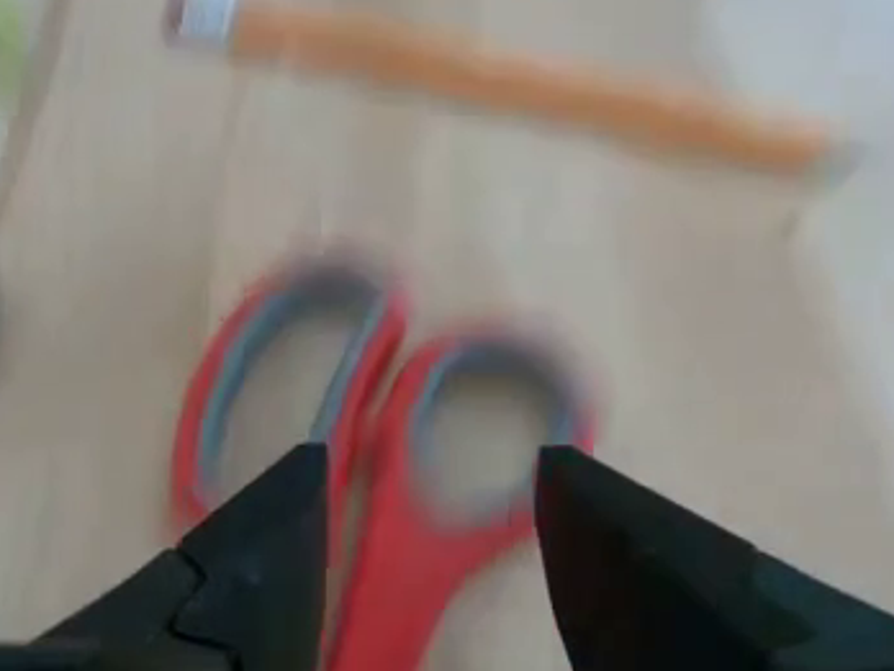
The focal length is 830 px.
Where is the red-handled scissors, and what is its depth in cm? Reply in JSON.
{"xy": [425, 551], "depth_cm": 14.6}
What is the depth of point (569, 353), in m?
0.17
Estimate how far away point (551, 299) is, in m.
0.18
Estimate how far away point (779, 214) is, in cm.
20.3
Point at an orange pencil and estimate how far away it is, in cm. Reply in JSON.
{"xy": [337, 44], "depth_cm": 22.6}
